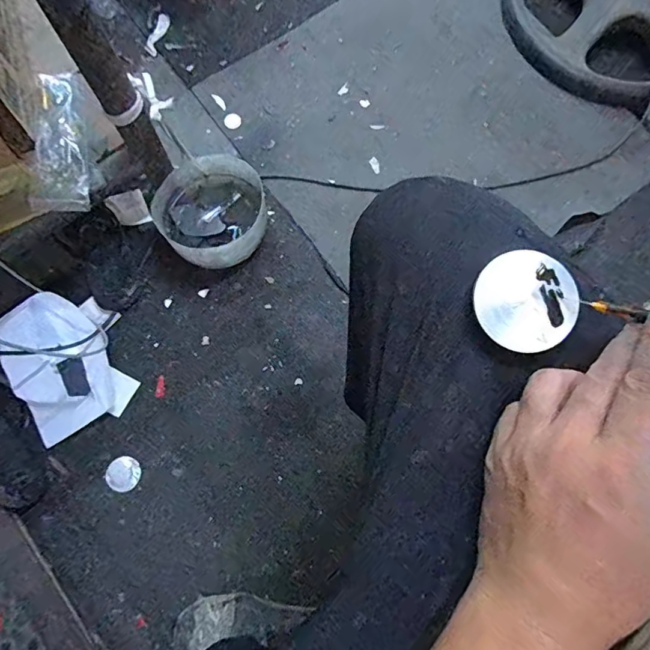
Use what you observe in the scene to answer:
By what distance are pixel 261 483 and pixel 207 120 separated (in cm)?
59.9

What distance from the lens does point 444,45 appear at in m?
0.867

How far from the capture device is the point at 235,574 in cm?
64.5

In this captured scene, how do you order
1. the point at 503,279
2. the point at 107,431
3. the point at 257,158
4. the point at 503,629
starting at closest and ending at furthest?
the point at 503,629
the point at 503,279
the point at 107,431
the point at 257,158

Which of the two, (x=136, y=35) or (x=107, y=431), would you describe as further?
(x=136, y=35)

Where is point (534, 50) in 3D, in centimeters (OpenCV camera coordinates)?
(37.0, -48.4, 85.2)

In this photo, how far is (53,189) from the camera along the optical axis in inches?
24.28

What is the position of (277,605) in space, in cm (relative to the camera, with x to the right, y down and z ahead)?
(-6.0, 35.9, 61.7)

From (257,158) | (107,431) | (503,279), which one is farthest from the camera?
(257,158)

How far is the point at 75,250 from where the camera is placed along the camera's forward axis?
2.434 ft

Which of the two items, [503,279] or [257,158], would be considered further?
[257,158]

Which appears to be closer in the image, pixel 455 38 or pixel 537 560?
pixel 537 560

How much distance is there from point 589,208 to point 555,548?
2.358ft

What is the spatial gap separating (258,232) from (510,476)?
1.733ft

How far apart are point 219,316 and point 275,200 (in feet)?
0.690

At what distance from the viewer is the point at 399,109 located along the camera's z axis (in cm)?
84.4

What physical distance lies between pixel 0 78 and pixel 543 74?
0.837 metres

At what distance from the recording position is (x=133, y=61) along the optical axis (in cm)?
85.2

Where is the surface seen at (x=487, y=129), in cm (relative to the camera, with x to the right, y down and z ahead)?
(28.0, -33.7, 83.1)

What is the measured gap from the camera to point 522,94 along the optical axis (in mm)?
840

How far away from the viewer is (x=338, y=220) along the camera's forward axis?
30.69 inches

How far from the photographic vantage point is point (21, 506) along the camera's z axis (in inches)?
25.64

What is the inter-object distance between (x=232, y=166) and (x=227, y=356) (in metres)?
0.286
